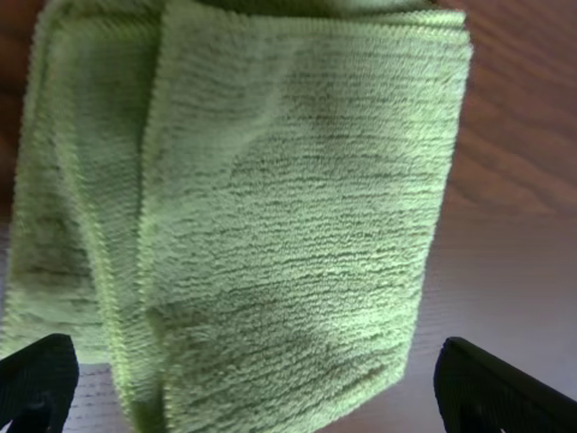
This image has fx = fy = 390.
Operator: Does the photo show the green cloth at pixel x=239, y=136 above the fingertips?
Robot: yes
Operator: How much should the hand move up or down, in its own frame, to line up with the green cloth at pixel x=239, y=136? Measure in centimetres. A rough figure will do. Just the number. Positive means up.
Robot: 4
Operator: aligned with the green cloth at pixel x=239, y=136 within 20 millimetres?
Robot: no
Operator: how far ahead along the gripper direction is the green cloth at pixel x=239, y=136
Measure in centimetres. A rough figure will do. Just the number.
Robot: 5
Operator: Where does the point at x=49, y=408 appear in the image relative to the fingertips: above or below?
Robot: below
